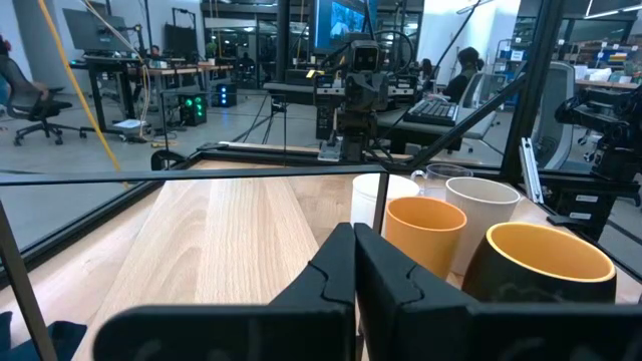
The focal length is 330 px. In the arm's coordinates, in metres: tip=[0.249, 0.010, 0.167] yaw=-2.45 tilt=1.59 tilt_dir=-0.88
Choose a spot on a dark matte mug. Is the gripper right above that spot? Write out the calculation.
Dark matte mug: at (552, 276)
Going straight down, the gripper lands: below the image
Gap right in the image ≈ 0.160 m
Gap up in the image ≈ 0.102 m
Image right, in the arm's axes = (cos(yaw), sin(yaw)) = (cos(-2.45), sin(-2.45)) = (-0.770, -0.638)
Image up, in the arm's axes = (-sin(yaw), cos(yaw)) = (0.638, -0.770)
Move = gap right × image right + gap up × image up = 0.160 × (-0.770, -0.638) + 0.102 × (0.638, -0.770) = (-0.058, -0.181) m
Goal = tip + move = (0.249, 0.010) + (-0.058, -0.181) = (0.191, -0.171) m
Length of the move = √((-0.058)² + (-0.181)²) = 0.190 m
Lined up (within 0.02 m)? 0.190 ≥ 0.02, so no
